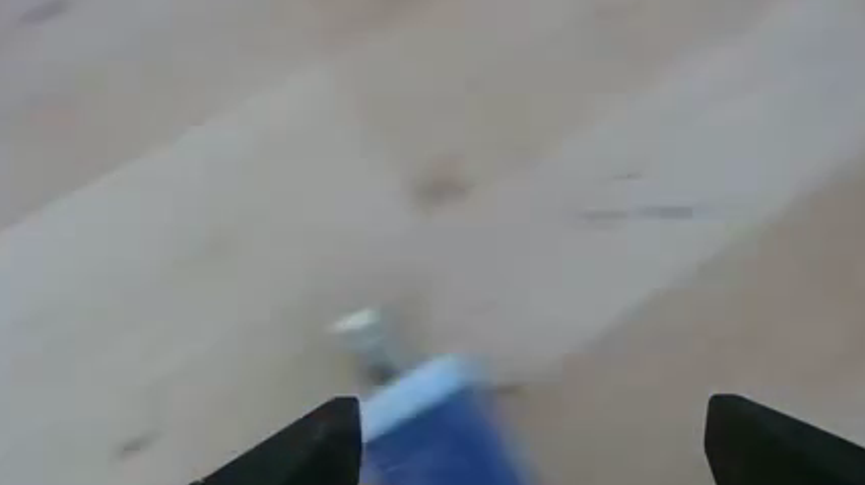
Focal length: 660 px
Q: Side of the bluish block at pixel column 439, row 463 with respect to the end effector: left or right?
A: Left
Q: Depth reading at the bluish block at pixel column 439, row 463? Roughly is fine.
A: 14 centimetres
